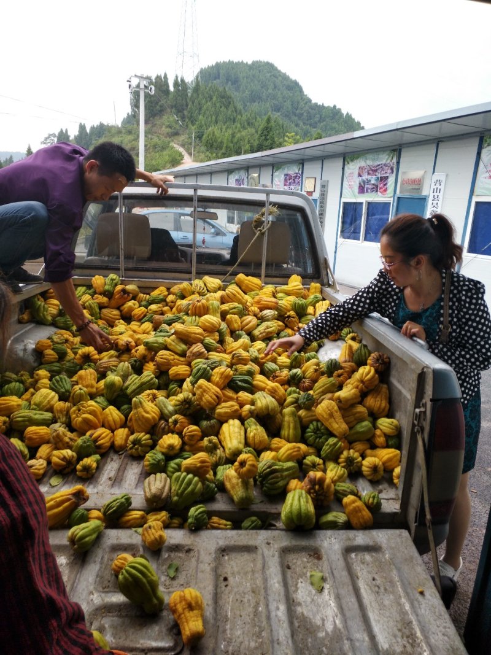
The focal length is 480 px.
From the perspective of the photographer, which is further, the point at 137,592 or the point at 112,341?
the point at 112,341

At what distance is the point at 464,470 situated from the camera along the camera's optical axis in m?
3.04

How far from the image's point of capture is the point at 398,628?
1.82 meters

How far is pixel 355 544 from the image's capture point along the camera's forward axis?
2236 millimetres

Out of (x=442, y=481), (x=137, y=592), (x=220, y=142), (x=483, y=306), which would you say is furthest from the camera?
(x=220, y=142)

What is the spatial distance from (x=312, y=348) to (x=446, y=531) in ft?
5.78

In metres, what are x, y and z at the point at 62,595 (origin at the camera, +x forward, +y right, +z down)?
(1.41, -0.54, 0.79)

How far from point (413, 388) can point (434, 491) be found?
502 millimetres

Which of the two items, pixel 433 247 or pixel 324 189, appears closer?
pixel 433 247

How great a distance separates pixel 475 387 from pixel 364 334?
872 mm

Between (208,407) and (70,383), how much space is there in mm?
1096

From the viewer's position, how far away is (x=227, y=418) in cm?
306

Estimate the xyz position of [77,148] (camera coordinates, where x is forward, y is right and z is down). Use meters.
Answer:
(4.22, -1.49, -1.59)

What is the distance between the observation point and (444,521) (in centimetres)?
241

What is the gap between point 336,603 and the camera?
191 centimetres

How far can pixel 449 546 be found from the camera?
3242 mm

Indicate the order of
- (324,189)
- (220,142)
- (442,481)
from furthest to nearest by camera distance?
1. (220,142)
2. (324,189)
3. (442,481)

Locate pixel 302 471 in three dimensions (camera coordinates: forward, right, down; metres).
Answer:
(2.82, 0.34, 0.85)

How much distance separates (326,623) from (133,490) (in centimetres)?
122

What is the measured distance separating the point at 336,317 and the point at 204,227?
2282mm

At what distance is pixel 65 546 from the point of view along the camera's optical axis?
2.19 m

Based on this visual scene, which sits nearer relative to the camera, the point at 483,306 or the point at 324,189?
the point at 483,306

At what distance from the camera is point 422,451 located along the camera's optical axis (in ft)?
7.47
